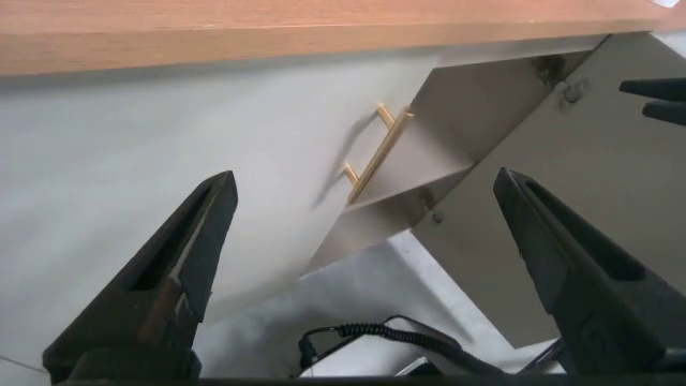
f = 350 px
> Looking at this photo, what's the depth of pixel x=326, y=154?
approximately 32.2 cm
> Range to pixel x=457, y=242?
approximately 84.2 cm
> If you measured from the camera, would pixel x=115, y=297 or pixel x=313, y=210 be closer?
pixel x=115, y=297
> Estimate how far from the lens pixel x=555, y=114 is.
approximately 57.7 cm
